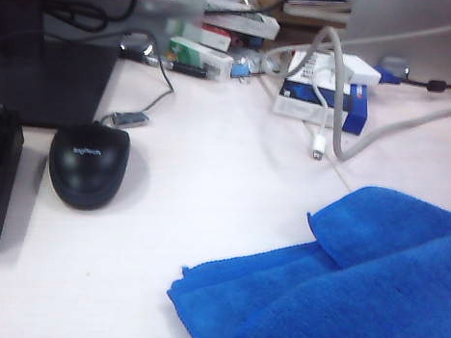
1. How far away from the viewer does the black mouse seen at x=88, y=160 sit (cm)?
32.2 cm from the camera.
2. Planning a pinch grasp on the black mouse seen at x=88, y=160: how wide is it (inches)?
Approximately 2.2 in.
